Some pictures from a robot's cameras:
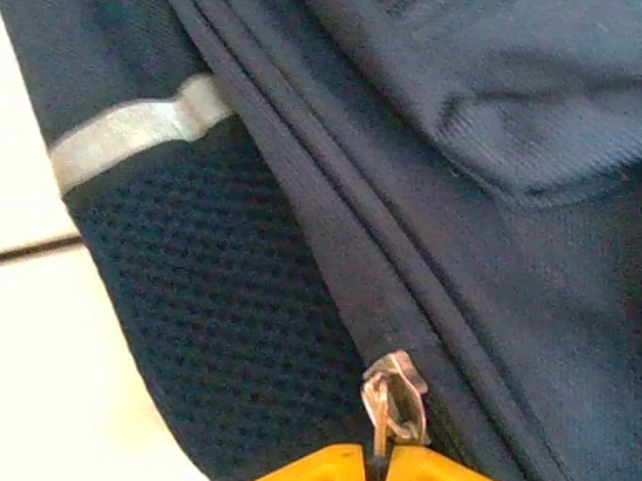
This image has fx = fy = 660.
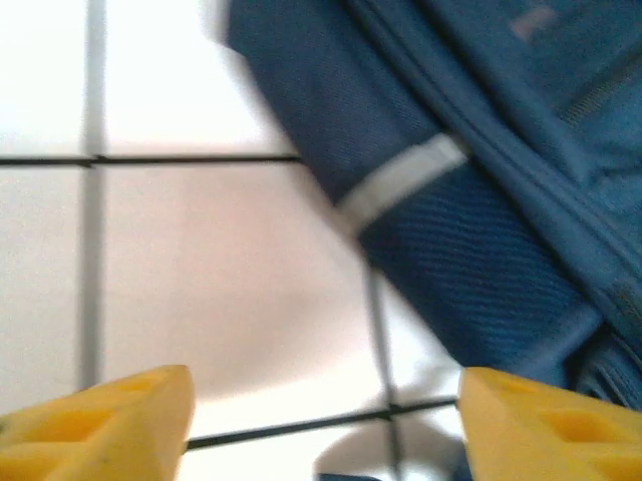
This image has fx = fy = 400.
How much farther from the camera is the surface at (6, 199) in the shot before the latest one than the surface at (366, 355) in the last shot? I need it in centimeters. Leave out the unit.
3.2
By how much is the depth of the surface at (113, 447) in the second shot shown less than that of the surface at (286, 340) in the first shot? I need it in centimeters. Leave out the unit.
7.0
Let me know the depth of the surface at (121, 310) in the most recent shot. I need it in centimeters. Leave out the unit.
13.3
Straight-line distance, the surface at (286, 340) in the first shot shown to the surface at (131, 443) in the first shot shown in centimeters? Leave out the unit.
5.7
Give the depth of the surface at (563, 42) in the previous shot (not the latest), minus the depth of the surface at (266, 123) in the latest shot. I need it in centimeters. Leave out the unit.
-2.2
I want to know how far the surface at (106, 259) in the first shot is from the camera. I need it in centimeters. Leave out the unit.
14.2
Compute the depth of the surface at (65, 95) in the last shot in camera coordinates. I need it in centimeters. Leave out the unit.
14.7
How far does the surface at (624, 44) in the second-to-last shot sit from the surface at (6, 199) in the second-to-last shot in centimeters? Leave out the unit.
15.9
